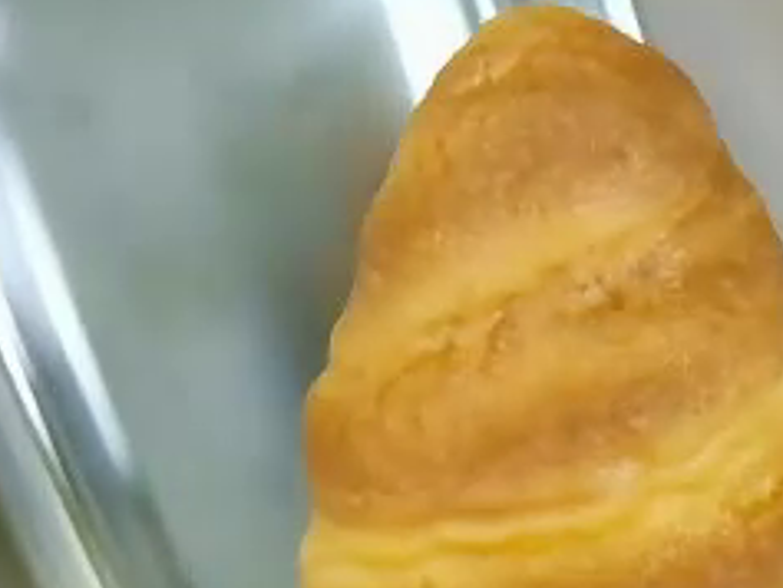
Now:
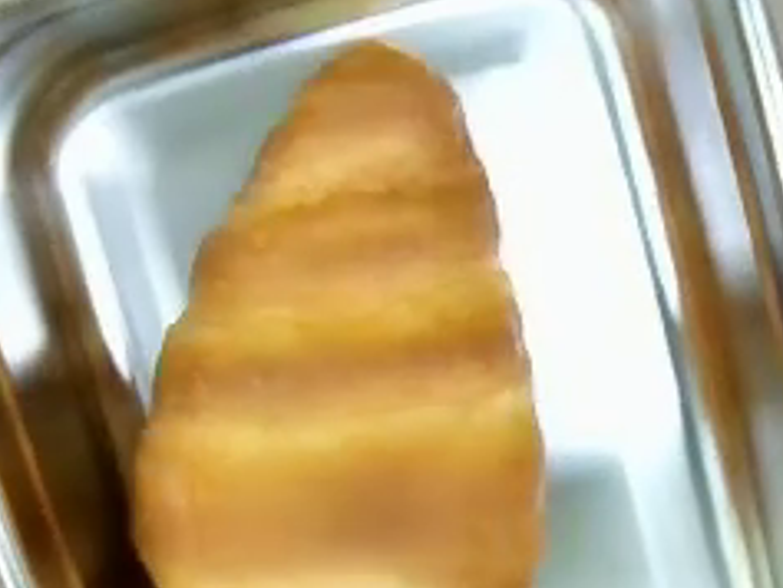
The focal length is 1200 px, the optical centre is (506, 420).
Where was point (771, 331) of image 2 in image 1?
hidden
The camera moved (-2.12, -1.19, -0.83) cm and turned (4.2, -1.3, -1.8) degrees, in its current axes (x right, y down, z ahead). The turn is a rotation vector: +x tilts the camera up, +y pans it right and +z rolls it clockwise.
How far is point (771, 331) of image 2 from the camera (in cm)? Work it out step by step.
In image 1: hidden, so can't triangulate
Depth by eye ≈ 19.0 cm
